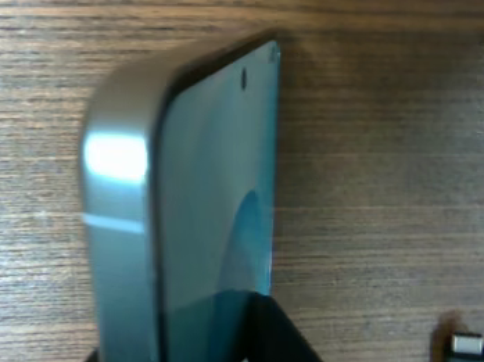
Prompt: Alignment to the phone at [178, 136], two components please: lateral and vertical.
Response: left: 0.002 metres, up: 0.053 metres

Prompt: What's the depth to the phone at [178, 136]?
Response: 0.048 metres

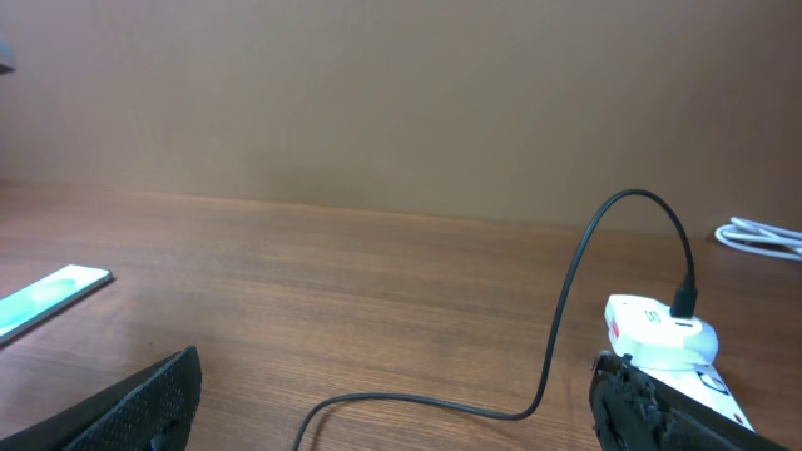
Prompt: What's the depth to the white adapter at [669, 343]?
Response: 0.299 metres

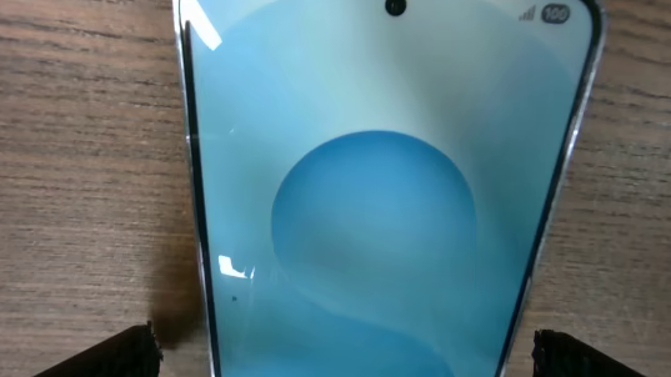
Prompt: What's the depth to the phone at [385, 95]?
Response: 0.072 metres

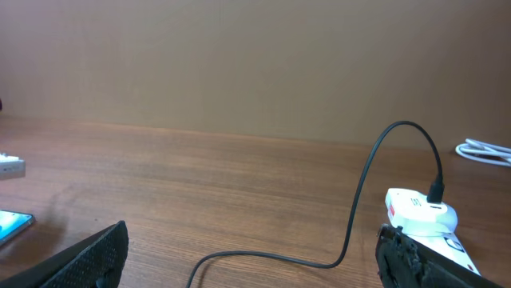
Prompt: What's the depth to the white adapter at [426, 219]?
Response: 0.299 metres

